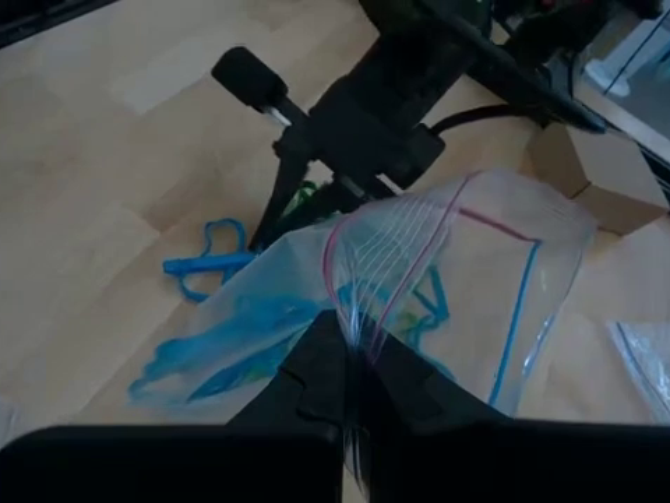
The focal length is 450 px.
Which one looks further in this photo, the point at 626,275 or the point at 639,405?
the point at 626,275

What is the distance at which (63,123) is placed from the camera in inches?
12.66

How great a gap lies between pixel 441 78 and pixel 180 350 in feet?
0.74

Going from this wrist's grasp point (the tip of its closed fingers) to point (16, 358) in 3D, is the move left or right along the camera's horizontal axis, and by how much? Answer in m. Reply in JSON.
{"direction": "left", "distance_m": 0.175}

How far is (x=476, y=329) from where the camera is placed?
1.217 ft

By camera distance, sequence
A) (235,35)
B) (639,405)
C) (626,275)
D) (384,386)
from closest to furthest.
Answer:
(384,386) < (639,405) < (235,35) < (626,275)

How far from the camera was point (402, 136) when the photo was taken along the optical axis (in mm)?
241

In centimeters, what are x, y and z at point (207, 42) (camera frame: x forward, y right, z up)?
(43.5, -12.6, 20.5)

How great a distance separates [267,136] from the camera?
1.302 ft

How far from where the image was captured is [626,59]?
2.74 m

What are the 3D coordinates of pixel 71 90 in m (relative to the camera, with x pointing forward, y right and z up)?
(0.341, -0.209, 0.128)

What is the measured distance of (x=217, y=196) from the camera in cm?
34.2

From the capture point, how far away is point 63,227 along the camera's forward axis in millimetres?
280

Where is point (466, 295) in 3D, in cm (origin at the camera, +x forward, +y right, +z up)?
(38.4, 10.8, -3.6)

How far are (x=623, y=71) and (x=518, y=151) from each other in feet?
9.47

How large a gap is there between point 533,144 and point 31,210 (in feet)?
1.67

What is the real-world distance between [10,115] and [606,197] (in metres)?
0.53

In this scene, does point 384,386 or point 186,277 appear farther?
point 186,277

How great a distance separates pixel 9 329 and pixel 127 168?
0.14m

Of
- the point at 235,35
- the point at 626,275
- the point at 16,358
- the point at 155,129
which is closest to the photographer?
the point at 16,358

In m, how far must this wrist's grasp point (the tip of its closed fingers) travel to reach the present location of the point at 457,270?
0.30

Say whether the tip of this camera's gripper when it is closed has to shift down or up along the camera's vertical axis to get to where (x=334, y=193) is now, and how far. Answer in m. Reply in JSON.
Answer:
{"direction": "up", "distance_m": 0.056}

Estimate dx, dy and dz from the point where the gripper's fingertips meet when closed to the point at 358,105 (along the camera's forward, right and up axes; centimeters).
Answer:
(12.9, 1.1, 9.5)

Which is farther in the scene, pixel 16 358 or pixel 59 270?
pixel 59 270

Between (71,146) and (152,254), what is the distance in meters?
0.11

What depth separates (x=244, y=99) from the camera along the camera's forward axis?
284 millimetres

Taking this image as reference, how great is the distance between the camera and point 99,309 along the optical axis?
0.26 metres
